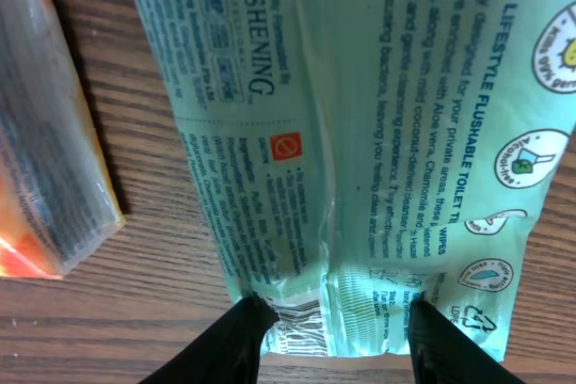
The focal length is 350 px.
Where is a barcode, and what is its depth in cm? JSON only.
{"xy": [301, 325], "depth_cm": 10.1}
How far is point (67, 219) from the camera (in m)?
0.077
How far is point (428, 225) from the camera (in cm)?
8.0
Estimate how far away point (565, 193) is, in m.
0.092
